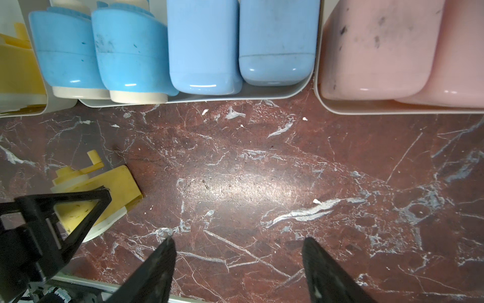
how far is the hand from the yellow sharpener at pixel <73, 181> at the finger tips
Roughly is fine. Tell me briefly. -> 9 inches from the fingertips.
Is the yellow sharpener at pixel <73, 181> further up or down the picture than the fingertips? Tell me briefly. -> In the picture, the yellow sharpener at pixel <73, 181> appears further up.
